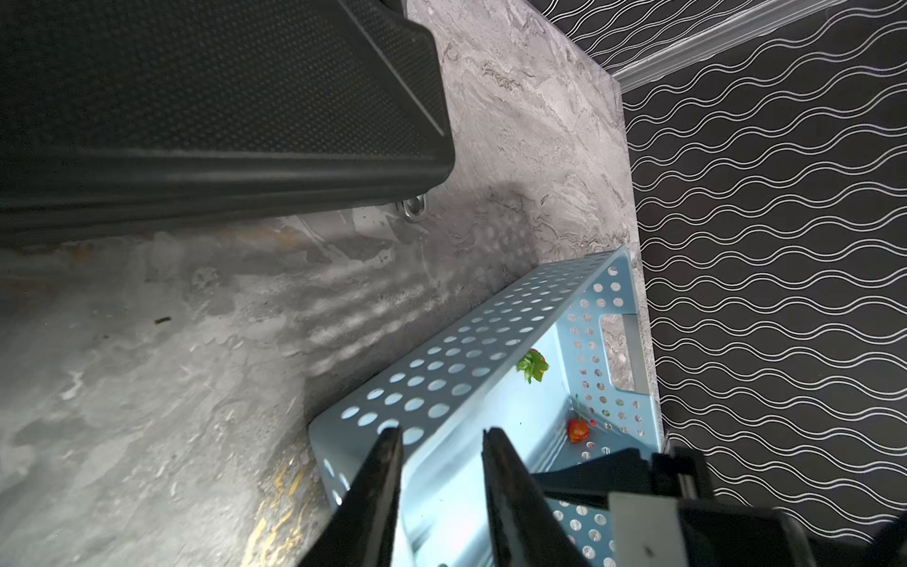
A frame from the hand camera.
How far past the fingertips, in the pointing direction, is the light blue perforated basket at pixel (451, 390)?
[A] 2.5 centimeters
[B] 4.6 centimeters
[C] 1.4 centimeters
[D] 8.3 centimeters
[B]
